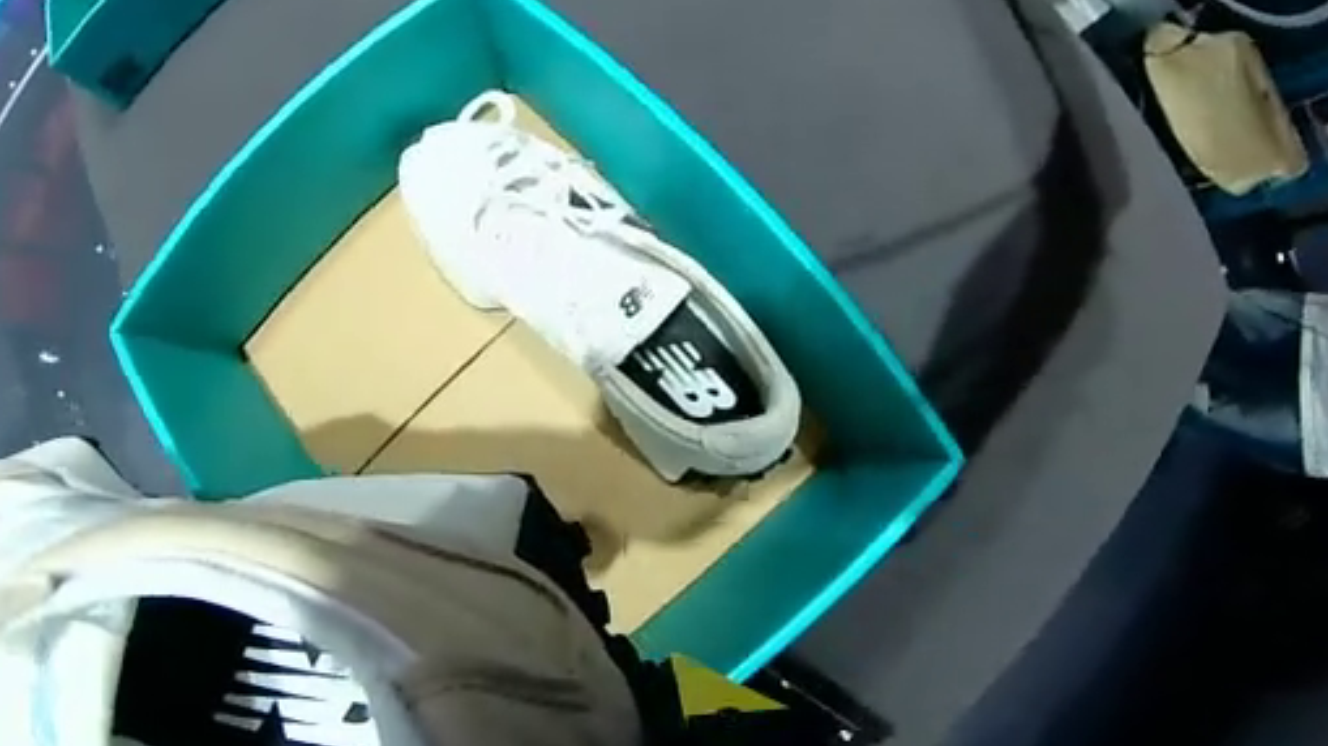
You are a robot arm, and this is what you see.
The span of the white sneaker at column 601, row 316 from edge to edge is 3 inches.
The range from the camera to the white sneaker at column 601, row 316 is 10 inches.
